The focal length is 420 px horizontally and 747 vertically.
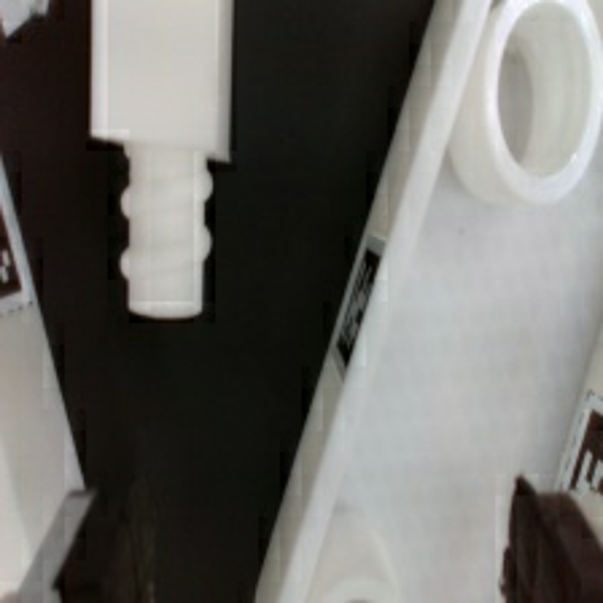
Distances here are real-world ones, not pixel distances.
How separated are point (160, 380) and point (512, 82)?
126mm

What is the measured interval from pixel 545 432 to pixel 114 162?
0.151 metres

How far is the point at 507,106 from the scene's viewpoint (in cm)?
13.7

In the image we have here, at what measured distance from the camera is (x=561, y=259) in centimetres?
14.2

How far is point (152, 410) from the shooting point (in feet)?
0.462

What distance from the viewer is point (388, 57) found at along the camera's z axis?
138 millimetres

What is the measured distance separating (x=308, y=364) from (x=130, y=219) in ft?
0.199

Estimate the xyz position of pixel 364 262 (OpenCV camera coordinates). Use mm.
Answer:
(18, -6, 130)

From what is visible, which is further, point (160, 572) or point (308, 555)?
point (160, 572)

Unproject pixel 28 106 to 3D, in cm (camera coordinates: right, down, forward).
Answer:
(-8.6, -3.3, 13.2)

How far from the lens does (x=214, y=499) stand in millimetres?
144

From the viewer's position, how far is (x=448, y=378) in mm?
144

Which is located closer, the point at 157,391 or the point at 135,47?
the point at 135,47

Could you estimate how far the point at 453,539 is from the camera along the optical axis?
5.82 inches

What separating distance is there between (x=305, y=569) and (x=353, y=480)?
32 mm

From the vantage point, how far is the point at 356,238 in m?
0.141

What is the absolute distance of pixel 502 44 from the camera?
11.0 cm

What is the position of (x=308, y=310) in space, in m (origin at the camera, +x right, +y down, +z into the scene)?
(0.001, 0.003, 0.142)

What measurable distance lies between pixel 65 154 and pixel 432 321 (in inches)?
4.78

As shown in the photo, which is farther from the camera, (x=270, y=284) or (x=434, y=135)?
(x=270, y=284)

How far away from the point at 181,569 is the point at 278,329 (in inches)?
2.23
